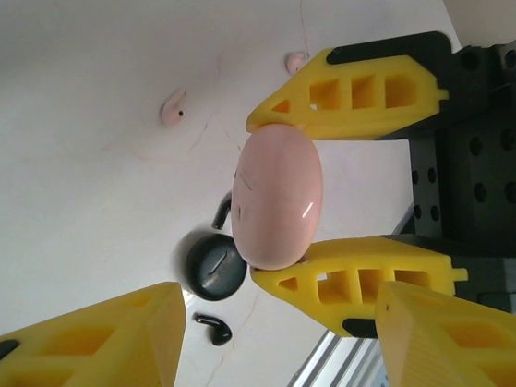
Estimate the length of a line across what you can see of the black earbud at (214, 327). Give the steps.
Actual size ≈ 2.8 cm
Edges: (204, 314), (226, 342)
Size in pixels = √((226 − 204)² + (342 − 314)²) = 36 px
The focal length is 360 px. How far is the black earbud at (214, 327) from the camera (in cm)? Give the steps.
Depth = focal length × actual size ÷ size in pixels = 360 × 2.8 ÷ 36 = 28.0 cm
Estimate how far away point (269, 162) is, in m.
0.108
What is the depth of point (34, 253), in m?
0.216
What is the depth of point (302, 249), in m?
0.110
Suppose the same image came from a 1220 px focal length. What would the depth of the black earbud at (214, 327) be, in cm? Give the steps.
Depth = focal length × actual size ÷ size in pixels = 1220 × 2.8 ÷ 36 = 94.9 cm
